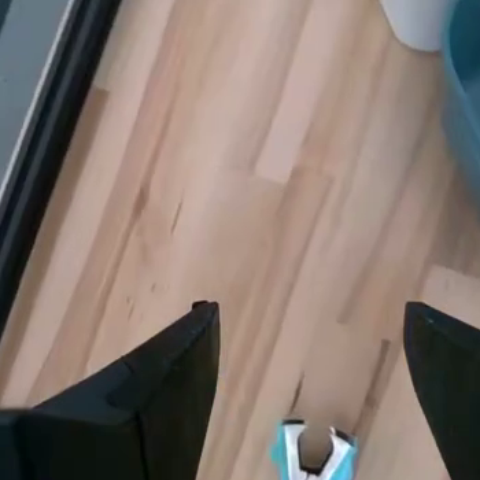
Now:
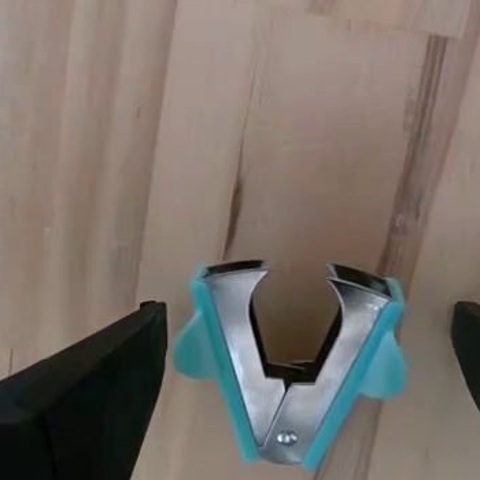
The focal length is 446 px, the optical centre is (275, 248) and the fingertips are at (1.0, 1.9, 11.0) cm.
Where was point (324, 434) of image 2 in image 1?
out of view
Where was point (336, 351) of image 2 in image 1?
[329, 463]
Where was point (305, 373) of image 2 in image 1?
[316, 471]
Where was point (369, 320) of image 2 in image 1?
[343, 453]
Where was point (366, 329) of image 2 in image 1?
[341, 457]
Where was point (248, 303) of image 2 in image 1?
[298, 438]
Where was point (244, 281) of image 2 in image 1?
[297, 429]
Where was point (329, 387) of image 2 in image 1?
[324, 479]
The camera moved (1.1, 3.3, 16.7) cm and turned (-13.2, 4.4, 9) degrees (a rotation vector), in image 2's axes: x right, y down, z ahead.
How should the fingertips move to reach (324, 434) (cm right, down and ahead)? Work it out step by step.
Match in image 1: out of view, so can't triangulate
Estimated depth ≈ 10.5 cm
Right of the camera = (x − centre x) × depth / focal length = (324 − 275) × 10.5 / 446 = 1.2 cm
Down from the camera = (y − centre y) × depth / focal length = (434 − 248) × 10.5 / 446 = 4.4 cm
Offset = (right, down, depth) − fingertips = (1.2, 4.4, 10.5) − (1.0, 1.9, 11.0) = (0.2, 2.5, -0.5) cm
Would closing now pinch that exact spot? no
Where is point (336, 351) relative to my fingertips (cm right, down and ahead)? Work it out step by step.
Match in image 1: (329, 463)
Lens distortion: small, but the point shifts too little to triangulate reliably
Estimated depth ≈ 9.5 cm
Right of the camera = (x − centre x) × depth / focal length = (336 − 275) × 9.5 / 446 = 1.3 cm
Down from the camera = (y − centre y) × depth / focal length = (351 − 248) × 9.5 / 446 = 2.2 cm
Offset = (right, down, depth) − fingertips = (1.3, 2.2, 9.5) − (1.0, 1.9, 11.0) = (0.3, 0.3, -1.5) cm
Would closing now pinch that exact spot? yes
